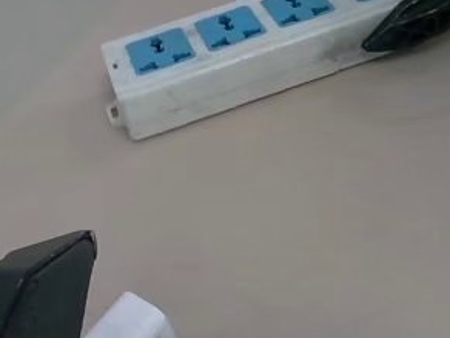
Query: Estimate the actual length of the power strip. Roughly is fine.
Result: Approx. 16 cm.
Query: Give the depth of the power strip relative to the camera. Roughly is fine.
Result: Approx. 32 cm.
